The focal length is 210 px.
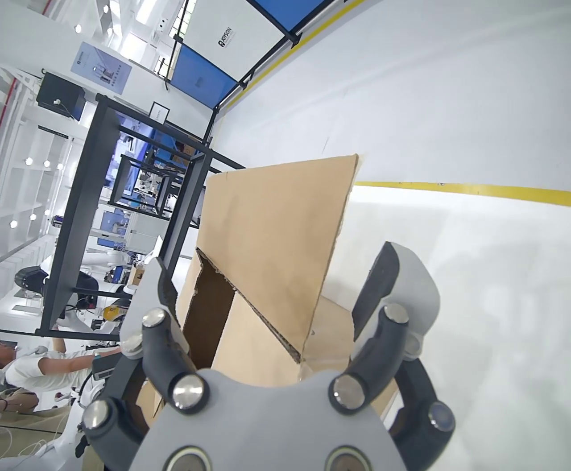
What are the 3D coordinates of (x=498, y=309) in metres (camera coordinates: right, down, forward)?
(0.180, 0.063, 0.166)

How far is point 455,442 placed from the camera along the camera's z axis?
16.4 centimetres

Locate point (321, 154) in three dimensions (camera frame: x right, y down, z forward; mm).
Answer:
(263, -509, 1379)

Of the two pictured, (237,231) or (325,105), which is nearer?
(237,231)

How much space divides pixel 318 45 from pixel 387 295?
2380 mm

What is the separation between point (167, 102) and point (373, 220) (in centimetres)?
414.0

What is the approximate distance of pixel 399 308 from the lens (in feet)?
0.246

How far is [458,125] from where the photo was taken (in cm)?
78.0

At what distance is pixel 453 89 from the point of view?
32.53 inches

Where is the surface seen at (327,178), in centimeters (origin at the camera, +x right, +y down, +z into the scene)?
(2.7, -3.1, 12.3)

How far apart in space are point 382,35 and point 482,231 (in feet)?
5.448

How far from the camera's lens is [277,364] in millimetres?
140

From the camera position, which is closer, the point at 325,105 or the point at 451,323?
the point at 451,323

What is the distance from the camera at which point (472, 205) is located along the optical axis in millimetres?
197

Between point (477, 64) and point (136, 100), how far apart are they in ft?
13.208

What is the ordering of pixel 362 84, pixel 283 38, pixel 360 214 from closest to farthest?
pixel 360 214
pixel 362 84
pixel 283 38

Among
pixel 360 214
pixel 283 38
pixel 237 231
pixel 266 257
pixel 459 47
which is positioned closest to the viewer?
pixel 266 257

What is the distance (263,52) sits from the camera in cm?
248.3

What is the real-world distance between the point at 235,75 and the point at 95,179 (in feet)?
9.895

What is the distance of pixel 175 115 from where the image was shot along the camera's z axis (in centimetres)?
340.0

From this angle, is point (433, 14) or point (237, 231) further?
point (433, 14)

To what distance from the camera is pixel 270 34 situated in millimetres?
2223
